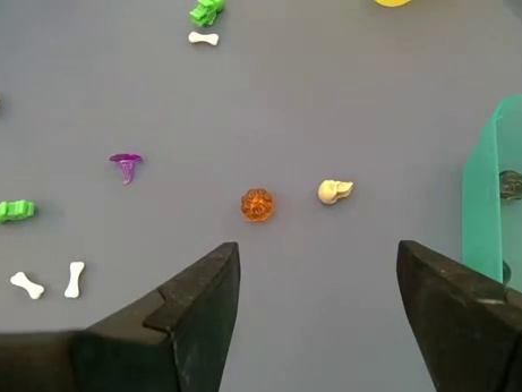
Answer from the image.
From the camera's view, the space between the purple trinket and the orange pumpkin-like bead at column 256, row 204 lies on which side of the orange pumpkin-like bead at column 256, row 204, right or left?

left

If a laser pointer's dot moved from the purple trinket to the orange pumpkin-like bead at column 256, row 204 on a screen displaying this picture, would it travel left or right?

right

